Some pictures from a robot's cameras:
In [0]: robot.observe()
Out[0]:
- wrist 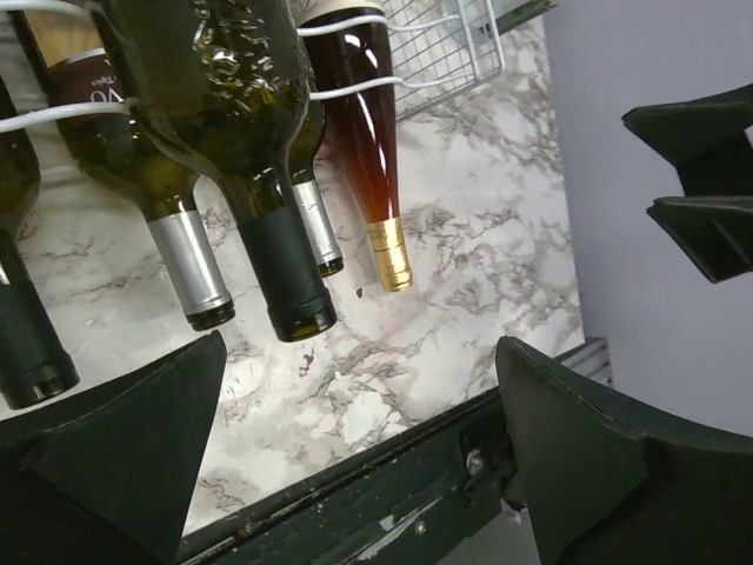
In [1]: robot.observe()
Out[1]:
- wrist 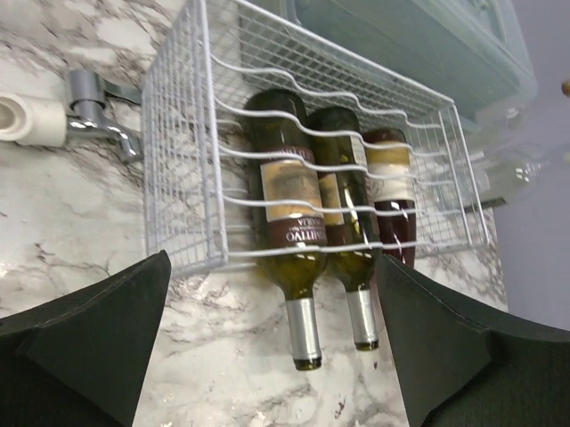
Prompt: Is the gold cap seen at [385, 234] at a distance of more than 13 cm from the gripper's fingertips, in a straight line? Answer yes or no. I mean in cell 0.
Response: Yes

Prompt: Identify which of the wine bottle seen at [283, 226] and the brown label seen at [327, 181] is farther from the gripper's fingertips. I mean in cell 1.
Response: The brown label

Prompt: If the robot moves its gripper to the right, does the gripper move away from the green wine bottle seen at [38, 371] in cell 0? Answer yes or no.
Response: Yes

